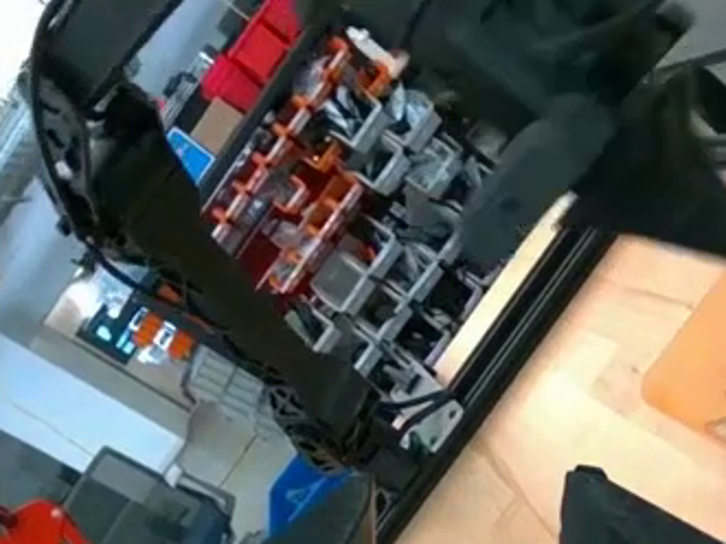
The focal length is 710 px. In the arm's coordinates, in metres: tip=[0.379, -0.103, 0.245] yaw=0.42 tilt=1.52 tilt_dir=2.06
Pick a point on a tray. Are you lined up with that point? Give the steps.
Tray: pixel (722, 341)
Spot straight below the gripper: right of the image
Gap right in the image ≈ 0.032 m, after correcting for the viewing angle (in raw pixels, the point is left of the landing spot)
Gap up in the image ≈ 0.333 m
Image right, in the arm's axes = (cos(yaw), sin(yaw)) = (cos(0.42), sin(0.42)) = (0.913, 0.408)
Image up, in the arm's axes = (-sin(yaw), cos(yaw)) = (-0.408, 0.913)
Move = gap right × image right + gap up × image up = 0.032 × (0.913, 0.408) + 0.333 × (-0.408, 0.913) = (-0.107, 0.317) m
Target = tip + move = (0.379, -0.103) + (-0.107, 0.317) = (0.272, 0.214) m
Length of the move = √((-0.107)² + 0.317²) = 0.335 m
Lined up (within 0.02 m)? 0.335 ≥ 0.02, so no
